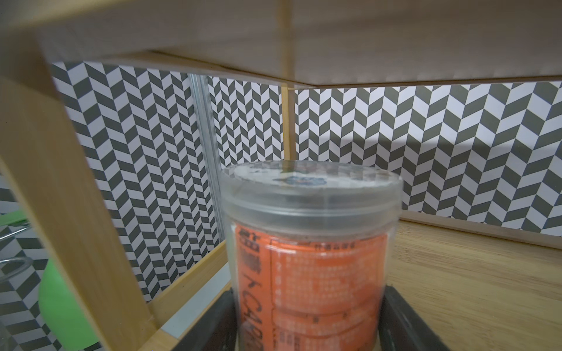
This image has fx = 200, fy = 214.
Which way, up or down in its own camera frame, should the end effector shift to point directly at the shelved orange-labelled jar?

Shift up.

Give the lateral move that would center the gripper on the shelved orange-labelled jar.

Close to 0.2 cm left.

